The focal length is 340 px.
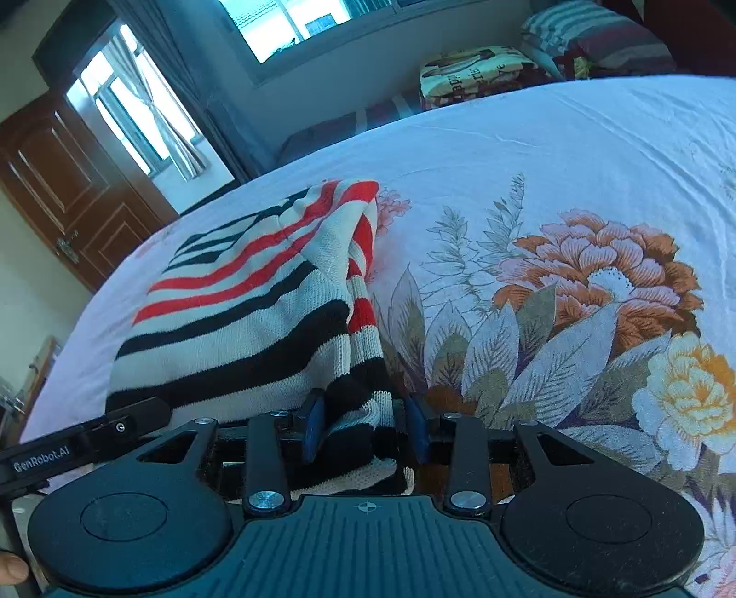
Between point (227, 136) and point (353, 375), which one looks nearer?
point (353, 375)

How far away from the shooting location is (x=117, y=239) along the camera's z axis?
5.761 feet

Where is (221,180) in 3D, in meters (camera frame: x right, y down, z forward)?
(-1.544, -1.481, 3.233)

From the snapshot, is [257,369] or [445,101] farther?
[445,101]

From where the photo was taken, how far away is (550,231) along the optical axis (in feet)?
0.556

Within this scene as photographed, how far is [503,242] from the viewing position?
17.8cm

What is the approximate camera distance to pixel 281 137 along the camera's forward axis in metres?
1.702

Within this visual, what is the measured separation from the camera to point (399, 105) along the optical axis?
4.472 feet

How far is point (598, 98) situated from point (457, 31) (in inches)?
61.45

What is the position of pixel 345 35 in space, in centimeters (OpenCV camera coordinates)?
(-10.0, -144.1, 130.5)

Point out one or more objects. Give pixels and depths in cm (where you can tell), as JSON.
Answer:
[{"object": "sweater", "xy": [258, 313]}, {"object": "bed sheet", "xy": [575, 152], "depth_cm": 20.8}, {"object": "brown door", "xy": [69, 207]}]

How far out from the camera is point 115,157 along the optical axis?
5.703ft

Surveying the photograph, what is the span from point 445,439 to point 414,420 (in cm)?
1.6

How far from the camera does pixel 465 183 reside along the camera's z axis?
236 millimetres

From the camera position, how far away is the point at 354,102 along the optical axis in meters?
1.555

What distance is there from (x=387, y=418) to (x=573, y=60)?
4.686ft

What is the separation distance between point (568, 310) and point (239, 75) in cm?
201.7

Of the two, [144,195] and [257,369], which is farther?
[144,195]
